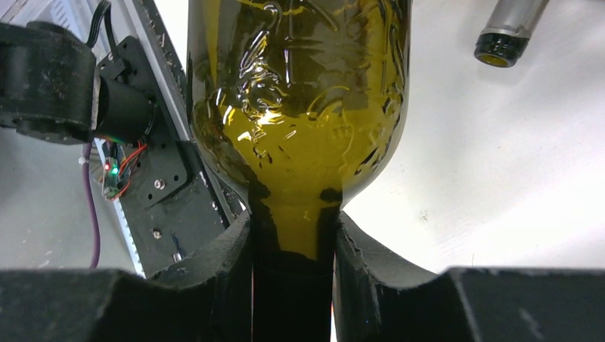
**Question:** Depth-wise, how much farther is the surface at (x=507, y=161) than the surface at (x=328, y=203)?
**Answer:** About 12.5 centimeters

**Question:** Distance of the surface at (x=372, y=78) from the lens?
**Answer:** About 9.9 centimeters

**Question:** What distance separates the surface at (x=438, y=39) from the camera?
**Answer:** About 25.9 centimeters

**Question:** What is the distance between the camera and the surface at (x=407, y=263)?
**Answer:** About 8.2 centimeters

